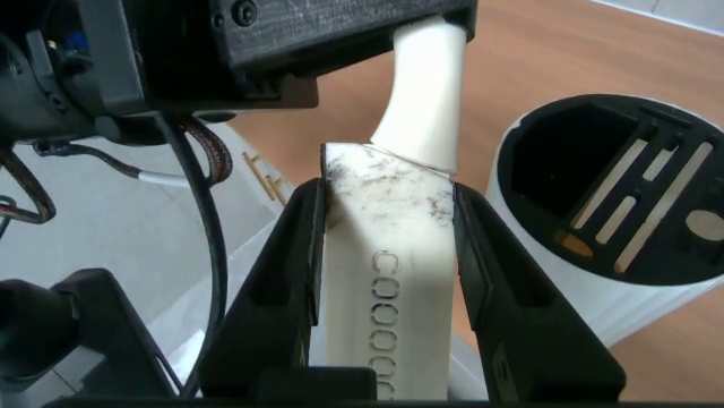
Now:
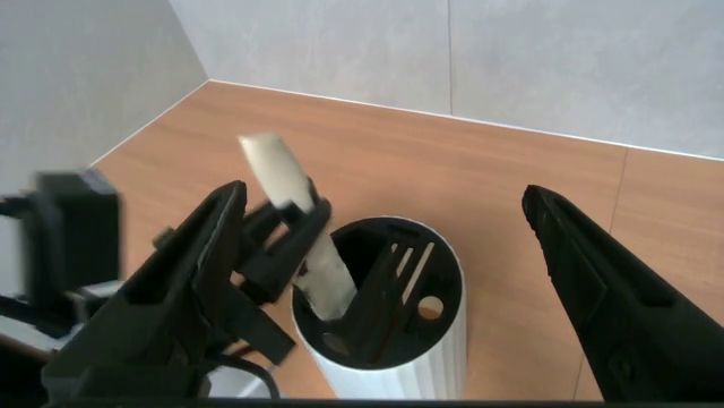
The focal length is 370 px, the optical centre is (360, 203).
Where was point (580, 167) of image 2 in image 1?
out of view
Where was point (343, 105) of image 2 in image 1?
out of view
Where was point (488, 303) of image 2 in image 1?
hidden
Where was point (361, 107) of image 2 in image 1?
out of view
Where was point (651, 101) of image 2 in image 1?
out of view
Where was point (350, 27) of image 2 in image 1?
out of view
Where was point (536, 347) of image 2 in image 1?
out of view
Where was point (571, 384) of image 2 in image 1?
out of view
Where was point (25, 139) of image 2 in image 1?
out of view
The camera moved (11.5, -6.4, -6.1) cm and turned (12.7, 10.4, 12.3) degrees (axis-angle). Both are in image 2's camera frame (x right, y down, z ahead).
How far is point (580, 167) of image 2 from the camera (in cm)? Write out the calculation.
In image 1: out of view, so can't triangulate
Depth by eye ≈ 58.4 cm
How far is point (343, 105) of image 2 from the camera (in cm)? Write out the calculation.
In image 1: out of view, so can't triangulate
Depth by eye ≈ 87.1 cm
